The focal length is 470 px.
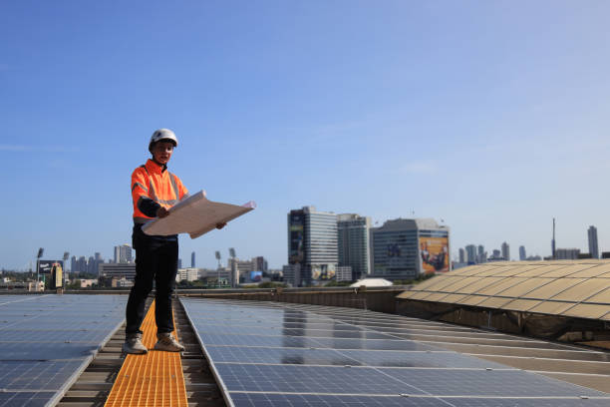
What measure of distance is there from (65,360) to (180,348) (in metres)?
1.18

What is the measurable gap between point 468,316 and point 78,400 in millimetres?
16612

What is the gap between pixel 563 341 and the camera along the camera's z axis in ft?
44.8

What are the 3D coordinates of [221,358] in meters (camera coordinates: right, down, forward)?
(-0.86, 1.61, 4.91)

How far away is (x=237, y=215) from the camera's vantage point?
488 centimetres

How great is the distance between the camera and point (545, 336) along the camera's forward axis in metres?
14.3

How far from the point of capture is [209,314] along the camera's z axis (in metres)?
11.0

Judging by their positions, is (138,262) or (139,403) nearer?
(139,403)

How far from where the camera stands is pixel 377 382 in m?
4.53

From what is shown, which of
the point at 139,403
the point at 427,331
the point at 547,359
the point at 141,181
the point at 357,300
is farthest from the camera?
the point at 357,300

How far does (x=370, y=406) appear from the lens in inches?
141

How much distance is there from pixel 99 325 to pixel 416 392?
4811mm

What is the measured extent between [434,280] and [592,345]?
35.5 ft

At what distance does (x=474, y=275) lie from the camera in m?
22.3

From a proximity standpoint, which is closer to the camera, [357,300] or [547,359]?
[547,359]

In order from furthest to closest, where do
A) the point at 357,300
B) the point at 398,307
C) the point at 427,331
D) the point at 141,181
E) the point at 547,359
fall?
the point at 357,300
the point at 398,307
the point at 427,331
the point at 547,359
the point at 141,181

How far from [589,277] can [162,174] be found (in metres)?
16.3

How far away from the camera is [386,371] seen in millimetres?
5191

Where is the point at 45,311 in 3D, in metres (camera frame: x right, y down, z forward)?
(-5.32, 2.22, 9.70)

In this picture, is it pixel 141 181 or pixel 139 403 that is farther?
pixel 141 181

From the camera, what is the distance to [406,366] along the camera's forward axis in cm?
573

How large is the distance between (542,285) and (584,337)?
424 cm

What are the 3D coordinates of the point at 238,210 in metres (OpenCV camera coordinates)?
(-0.66, 0.07, 4.73)
